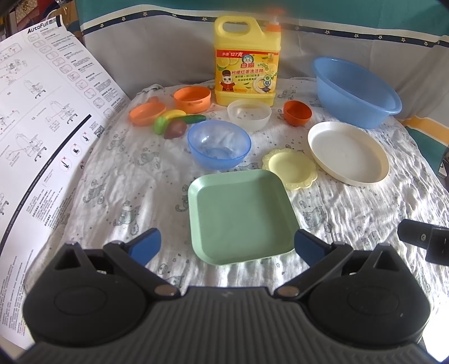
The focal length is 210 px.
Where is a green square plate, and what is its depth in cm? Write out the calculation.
Position in the image: (242, 214)
Endpoints: (190, 222), (293, 210)
Span in the image = sqrt((293 - 190)^2 + (222 - 210)^2) = 104 px
True span: about 14.4 cm
Depth = focal length * true span / span in the image = 210 * 14.4 / 104 = 29.1 cm
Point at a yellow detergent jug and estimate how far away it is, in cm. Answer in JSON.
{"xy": [247, 57], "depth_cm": 39.9}
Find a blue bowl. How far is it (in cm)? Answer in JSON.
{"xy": [348, 104], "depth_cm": 40.0}
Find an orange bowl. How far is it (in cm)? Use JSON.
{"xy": [297, 112], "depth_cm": 44.5}
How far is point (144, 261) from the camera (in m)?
0.111
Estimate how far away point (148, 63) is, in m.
0.559
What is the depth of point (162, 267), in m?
0.240
